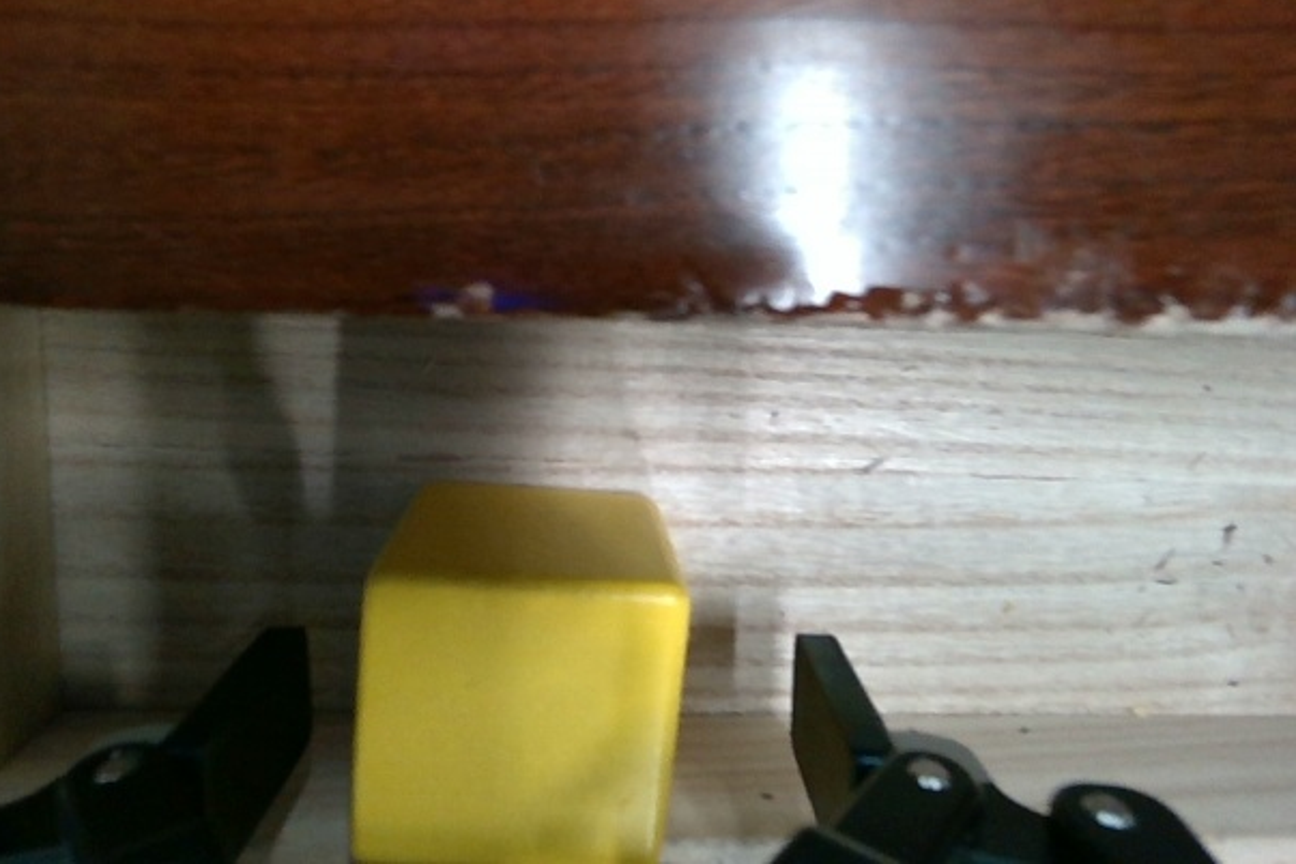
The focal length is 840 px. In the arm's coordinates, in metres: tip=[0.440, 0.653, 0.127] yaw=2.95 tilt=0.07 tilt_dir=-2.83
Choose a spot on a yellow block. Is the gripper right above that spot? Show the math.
Yellow block: pixel (519, 684)
Where the gripper would land: (558, 654)
Error right in the picture ≈ -0.006 m
Error up in the picture ≈ 0.011 m, ignoring height (the point only appears below the landing spot because of the viewpoint)
Picture right, in the arm's axes = (cos(yaw), sin(yaw)) = (cos(2.95), sin(2.95)) = (-0.982, 0.190)
Picture up, in the arm's axes = (-sin(yaw), cos(yaw)) = (-0.190, -0.982)
Move = error right * picture right + error up * picture up = -0.006 * (-0.982, 0.190) + 0.011 * (-0.190, -0.982) = (0.004, -0.012) m
Goal = tip + move = (0.440, 0.653) + (0.004, -0.012) = (0.444, 0.641) m
Length of the move = sqrt(0.004^2 + (-0.012)^2) = 0.013 m
Lined up (within 0.02 m)? 0.013 < 0.02, so yes
